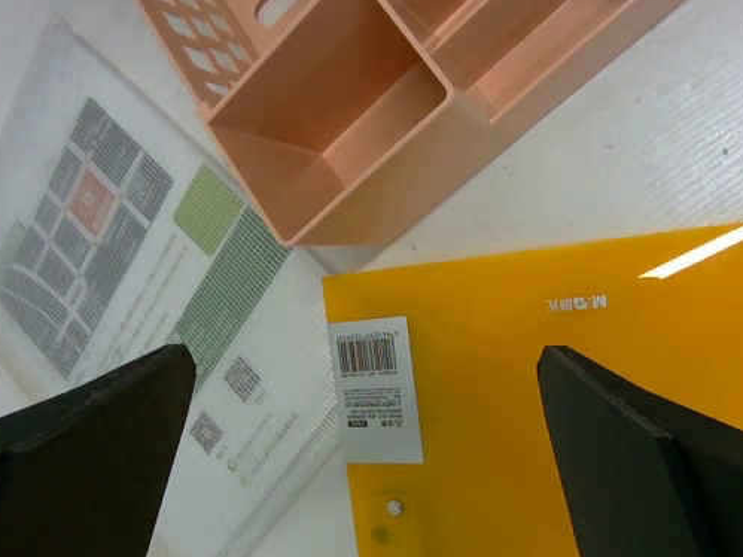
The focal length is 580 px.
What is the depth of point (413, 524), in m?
0.277
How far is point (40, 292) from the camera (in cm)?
39.8
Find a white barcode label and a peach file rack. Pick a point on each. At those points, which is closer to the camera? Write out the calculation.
White barcode label: pixel (371, 352), depth ≈ 27.8 cm
Peach file rack: pixel (361, 66), depth ≈ 25.0 cm
Compare the depths: 25.0 < 27.8
Answer: peach file rack
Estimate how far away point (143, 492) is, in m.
0.121
